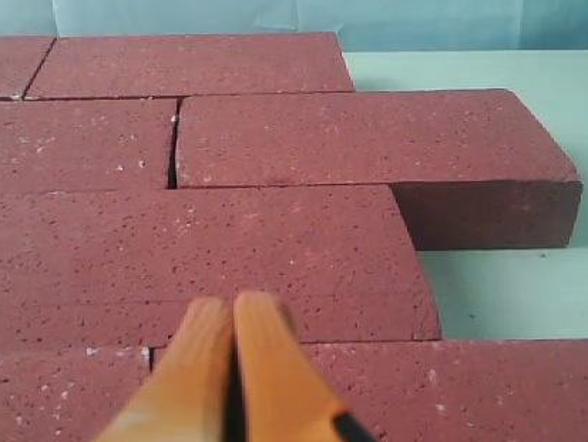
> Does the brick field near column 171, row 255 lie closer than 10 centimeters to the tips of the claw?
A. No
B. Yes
A.
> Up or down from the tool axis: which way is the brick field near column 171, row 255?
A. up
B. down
B.
